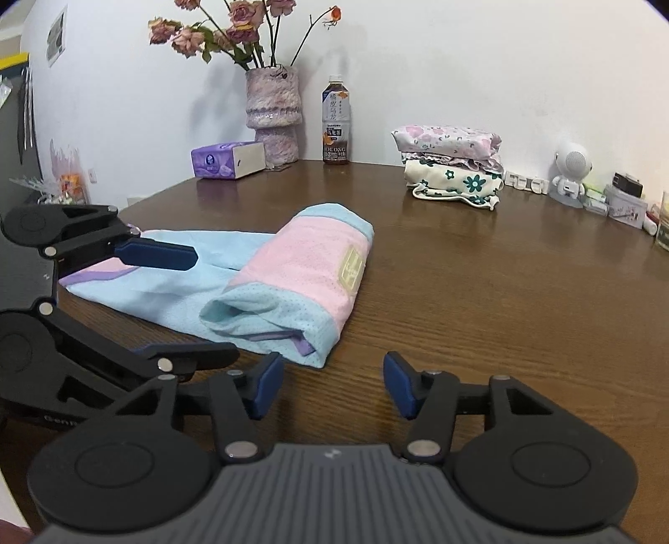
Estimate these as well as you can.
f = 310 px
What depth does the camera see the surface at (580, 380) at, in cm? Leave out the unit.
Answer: 15.8
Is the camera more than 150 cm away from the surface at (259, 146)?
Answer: no
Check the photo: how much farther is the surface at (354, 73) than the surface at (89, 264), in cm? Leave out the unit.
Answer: 47.3
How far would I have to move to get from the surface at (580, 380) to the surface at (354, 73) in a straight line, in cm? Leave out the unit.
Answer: 72.9
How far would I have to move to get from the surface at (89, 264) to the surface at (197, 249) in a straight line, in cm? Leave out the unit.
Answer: 17.6
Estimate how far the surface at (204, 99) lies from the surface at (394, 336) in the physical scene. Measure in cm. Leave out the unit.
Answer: 95.7
